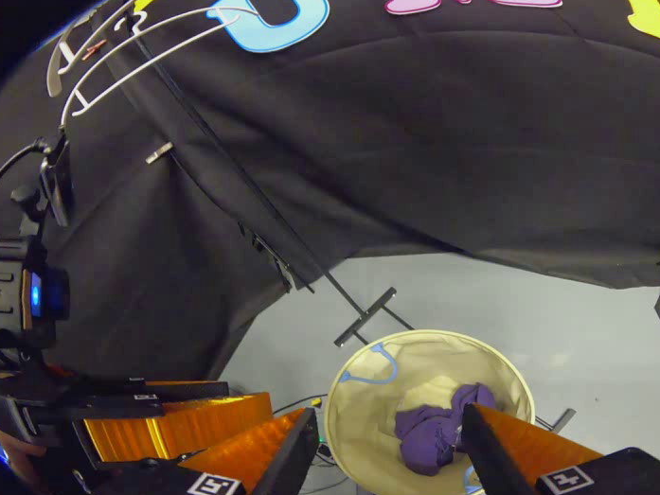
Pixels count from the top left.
| the point at [309, 382] distance from viewpoint | 894mm |
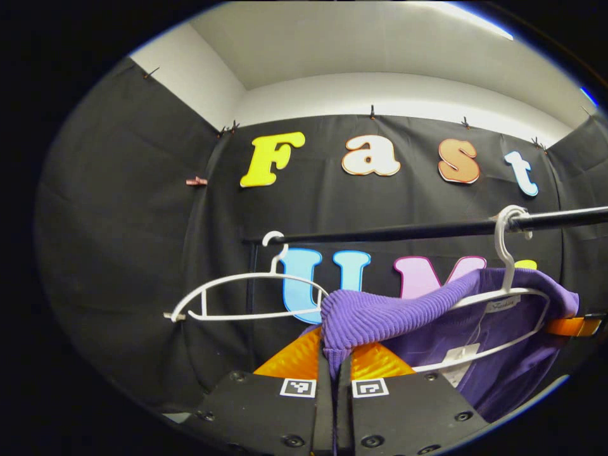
| the black rail at [411, 230] distance from viewpoint | 192mm |
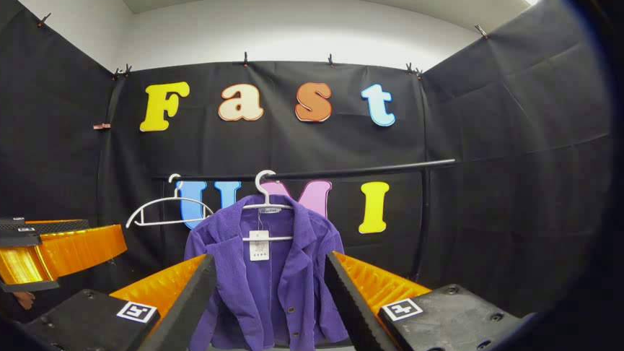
| the jacket at [267, 281] distance from viewpoint | 541mm |
